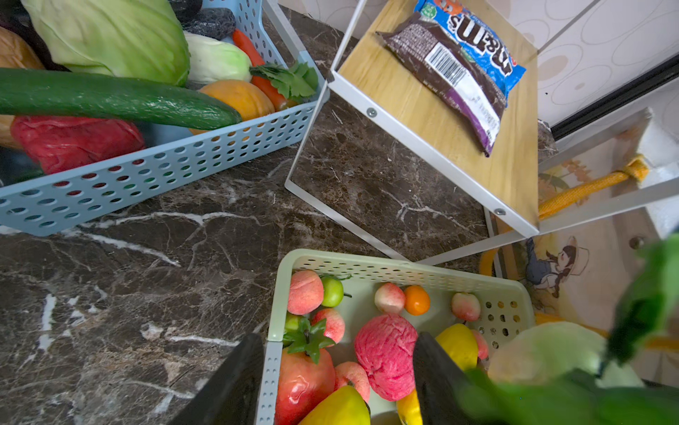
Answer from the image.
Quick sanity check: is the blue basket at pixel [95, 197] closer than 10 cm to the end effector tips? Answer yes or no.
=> no
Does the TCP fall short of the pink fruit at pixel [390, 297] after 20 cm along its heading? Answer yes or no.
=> no
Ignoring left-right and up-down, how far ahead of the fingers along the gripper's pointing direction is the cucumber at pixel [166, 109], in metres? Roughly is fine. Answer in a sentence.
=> Along the tool axis, the cucumber at pixel [166, 109] sits beyond the tool tip by 0.14 m.
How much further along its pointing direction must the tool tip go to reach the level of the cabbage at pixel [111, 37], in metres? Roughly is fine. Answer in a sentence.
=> For the fingertips to be even with the cabbage at pixel [111, 37], the arm must advance 0.15 m.
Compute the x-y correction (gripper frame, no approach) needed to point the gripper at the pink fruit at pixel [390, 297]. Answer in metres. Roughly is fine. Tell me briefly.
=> Move the gripper 0.06 m right and 0.11 m down.
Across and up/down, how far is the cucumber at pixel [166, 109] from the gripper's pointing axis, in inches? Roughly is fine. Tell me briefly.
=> The gripper should go 5 in left and 3 in up.
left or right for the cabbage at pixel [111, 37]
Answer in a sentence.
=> Relative to the end effector, the cabbage at pixel [111, 37] falls on the left.
